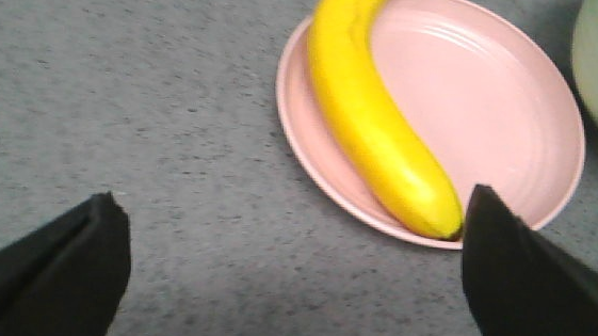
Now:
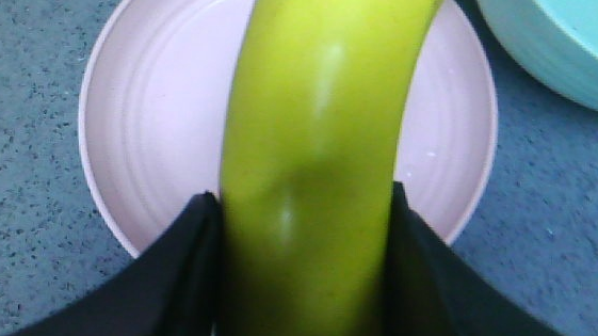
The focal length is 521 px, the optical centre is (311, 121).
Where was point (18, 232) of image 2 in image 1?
[197, 156]
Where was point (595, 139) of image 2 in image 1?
out of view
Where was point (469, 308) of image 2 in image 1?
on the gripper
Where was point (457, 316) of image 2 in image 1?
on the gripper
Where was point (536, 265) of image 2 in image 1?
out of view
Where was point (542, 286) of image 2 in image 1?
out of view
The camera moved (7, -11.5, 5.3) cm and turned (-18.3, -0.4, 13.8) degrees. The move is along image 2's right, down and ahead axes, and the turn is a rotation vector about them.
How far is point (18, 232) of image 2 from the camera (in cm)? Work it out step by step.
In image 1: (197, 156)
Lens distortion: small
Corrected for the turn = (197, 156) rotated by (18.3, 0.4, -13.8) degrees = (190, 15)
Shift in y = 15 - 232 = -217 px
Pixels from centre = 15 - 121 = -106 px
Depth = (focal length · move down - pixels from centre · move ahead) / shift = (521 · (-11.5) - (-106) · 5.3) / (-217) = (-5991.5 - (-561.8)) / (-217) = -5429.7 / (-217) = 25.0 cm
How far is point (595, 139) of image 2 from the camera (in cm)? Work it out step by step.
In image 1: out of view, so can't triangulate
Estimated depth ≈ 28.1 cm
